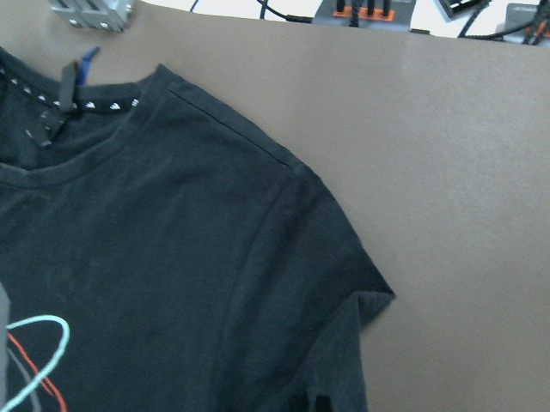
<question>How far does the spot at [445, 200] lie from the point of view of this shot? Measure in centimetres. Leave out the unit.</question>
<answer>26.9</answer>
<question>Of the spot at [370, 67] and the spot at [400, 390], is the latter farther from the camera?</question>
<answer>No.</answer>
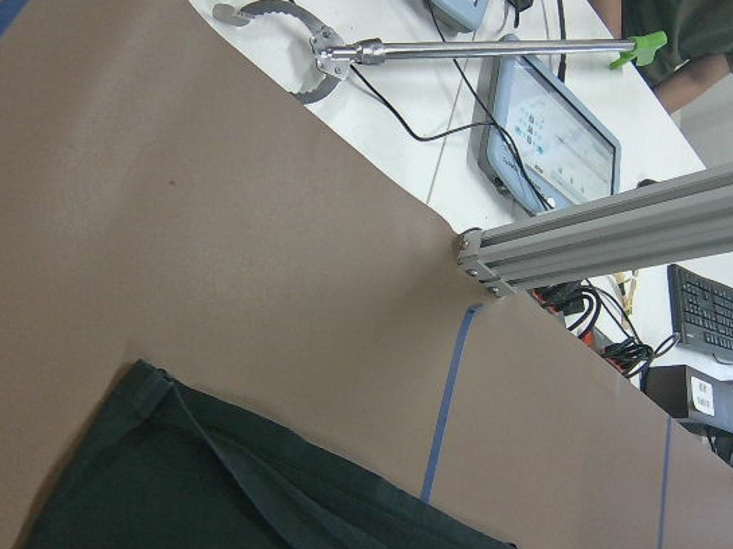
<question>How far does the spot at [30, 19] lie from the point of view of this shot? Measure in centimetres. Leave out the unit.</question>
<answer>34.7</answer>
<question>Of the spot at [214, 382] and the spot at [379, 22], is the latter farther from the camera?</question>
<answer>Yes.</answer>
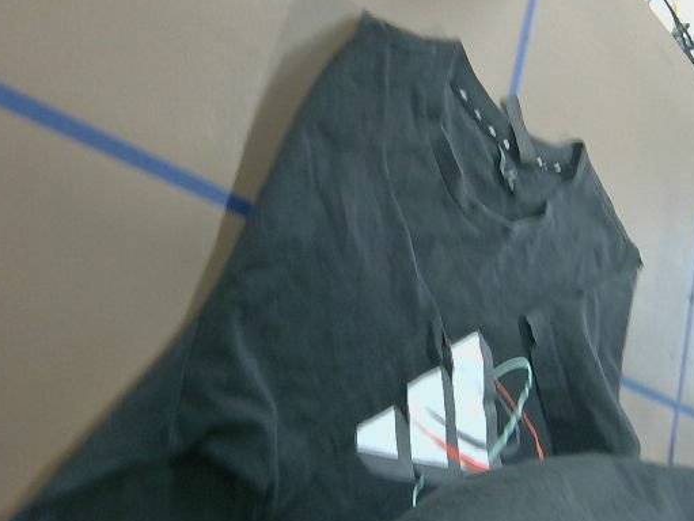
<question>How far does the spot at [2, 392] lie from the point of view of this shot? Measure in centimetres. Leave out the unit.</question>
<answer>28.5</answer>
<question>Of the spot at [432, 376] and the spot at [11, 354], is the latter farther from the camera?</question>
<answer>No.</answer>
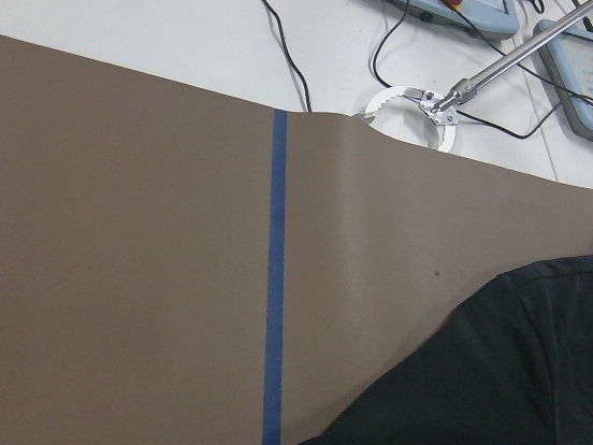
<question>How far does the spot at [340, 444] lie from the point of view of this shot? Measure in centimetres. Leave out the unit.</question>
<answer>26.2</answer>
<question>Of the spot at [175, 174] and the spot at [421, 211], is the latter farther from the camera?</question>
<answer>Yes.</answer>
